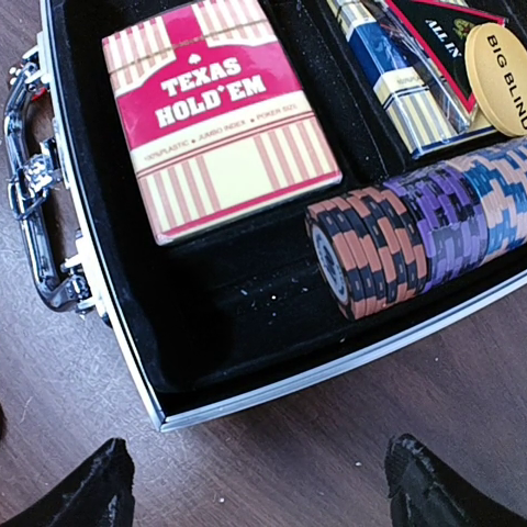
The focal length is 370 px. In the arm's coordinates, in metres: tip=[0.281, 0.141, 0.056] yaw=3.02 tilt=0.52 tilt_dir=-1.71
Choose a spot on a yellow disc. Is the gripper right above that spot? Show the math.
Yellow disc: at (502, 71)
Spot straight below the gripper: (259, 411)
Gap right in the picture ≈ 0.095 m
Gap up in the picture ≈ 0.126 m
Picture right, in the arm's axes = (cos(yaw), sin(yaw)) = (cos(3.02), sin(3.02)) = (-0.993, 0.121)
Picture up, in the arm's axes = (-sin(yaw), cos(yaw)) = (-0.121, -0.993)
Move = gap right · picture right + gap up · picture up = 0.095 · (-0.993, 0.121) + 0.126 · (-0.121, -0.993) = (-0.110, -0.114) m
Goal = tip + move = (0.281, 0.141) + (-0.110, -0.114) = (0.171, 0.027) m
Length of the move = √((-0.110)² + (-0.114)²) = 0.158 m
Lined up (within 0.02 m)? 0.158 ≥ 0.02, so no
